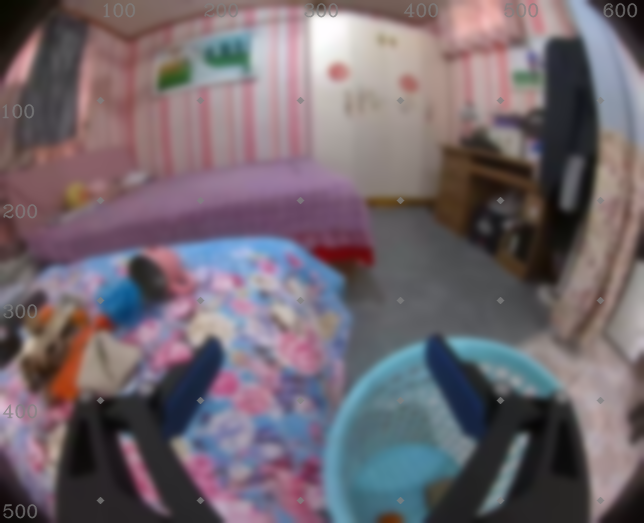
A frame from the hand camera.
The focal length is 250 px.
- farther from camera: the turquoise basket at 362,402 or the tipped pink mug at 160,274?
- The tipped pink mug
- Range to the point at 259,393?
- Roughly 0.190 metres
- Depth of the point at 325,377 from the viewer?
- Roughly 0.245 metres
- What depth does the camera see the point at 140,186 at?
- Roughly 1.883 metres
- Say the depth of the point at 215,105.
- Roughly 2.240 metres
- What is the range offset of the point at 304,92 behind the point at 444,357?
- Roughly 2.300 metres
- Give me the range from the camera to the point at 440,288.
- Roughly 1.210 metres
